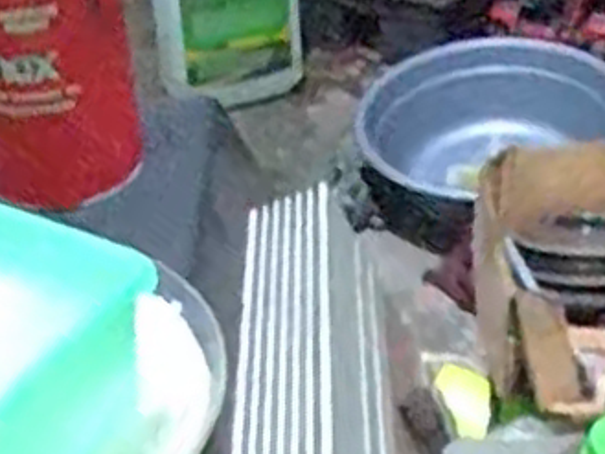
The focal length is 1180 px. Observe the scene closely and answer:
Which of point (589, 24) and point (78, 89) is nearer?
point (78, 89)

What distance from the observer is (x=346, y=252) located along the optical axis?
2.454ft

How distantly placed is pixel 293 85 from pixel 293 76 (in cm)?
1.2

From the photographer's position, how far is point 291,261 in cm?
70.1

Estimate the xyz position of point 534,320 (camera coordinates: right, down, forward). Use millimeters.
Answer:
(156, 63, 814)

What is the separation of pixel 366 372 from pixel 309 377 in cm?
4.6

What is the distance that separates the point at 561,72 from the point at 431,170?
0.175 metres

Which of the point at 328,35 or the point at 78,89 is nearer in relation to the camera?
the point at 78,89

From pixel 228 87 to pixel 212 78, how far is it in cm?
2.5

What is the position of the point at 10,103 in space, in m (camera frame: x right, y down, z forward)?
(-0.160, -0.067, 0.631)

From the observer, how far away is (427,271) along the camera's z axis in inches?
49.74

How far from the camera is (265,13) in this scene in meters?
1.460

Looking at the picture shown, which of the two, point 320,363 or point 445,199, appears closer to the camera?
point 320,363

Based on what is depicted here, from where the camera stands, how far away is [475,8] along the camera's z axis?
160.2 cm

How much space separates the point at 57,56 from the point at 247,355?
193 mm

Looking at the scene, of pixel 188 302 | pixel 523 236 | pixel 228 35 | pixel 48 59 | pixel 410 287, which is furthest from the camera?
pixel 228 35

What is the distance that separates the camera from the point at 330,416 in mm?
632

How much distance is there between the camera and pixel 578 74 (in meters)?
1.297

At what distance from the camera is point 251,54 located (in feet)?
4.866

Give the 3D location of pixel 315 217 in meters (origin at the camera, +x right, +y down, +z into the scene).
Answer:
(0.008, -0.006, 0.724)

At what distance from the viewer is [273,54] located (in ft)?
4.904

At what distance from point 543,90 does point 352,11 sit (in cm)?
40.5

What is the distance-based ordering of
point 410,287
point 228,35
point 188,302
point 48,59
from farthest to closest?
point 228,35 > point 410,287 > point 48,59 > point 188,302
